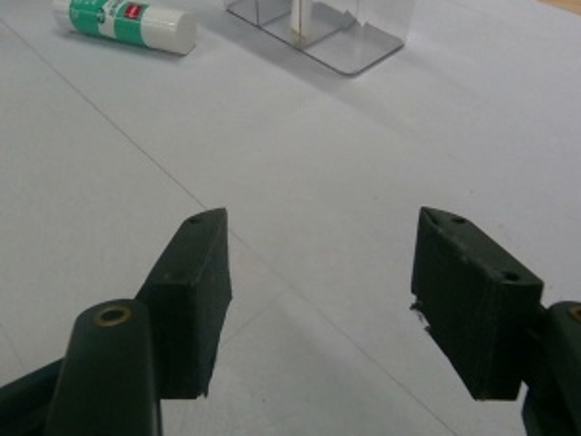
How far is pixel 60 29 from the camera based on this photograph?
11.52 inches

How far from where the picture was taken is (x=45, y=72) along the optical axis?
261 mm

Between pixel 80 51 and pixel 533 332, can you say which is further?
pixel 80 51

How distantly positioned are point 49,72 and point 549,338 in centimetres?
29.6

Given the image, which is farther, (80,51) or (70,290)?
(80,51)

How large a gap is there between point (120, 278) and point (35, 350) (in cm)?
3.9

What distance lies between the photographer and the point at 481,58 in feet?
0.874

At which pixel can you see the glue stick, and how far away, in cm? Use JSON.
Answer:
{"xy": [122, 22], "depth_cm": 26.1}

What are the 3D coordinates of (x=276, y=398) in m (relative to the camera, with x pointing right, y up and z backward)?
(-0.005, -0.062, -0.143)

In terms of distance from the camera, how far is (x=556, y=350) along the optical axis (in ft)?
0.209

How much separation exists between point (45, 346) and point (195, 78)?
0.171 meters

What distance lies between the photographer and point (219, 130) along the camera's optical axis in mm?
226

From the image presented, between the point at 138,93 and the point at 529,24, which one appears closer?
the point at 138,93

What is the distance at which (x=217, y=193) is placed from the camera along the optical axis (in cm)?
19.8

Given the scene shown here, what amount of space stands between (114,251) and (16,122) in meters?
0.117

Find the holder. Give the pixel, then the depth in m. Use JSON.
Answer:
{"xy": [315, 20], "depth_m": 0.248}

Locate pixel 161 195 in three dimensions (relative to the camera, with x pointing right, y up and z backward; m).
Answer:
(-0.061, 0.011, -0.198)

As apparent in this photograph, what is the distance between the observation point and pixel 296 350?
0.502ft

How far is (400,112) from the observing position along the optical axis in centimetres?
23.5
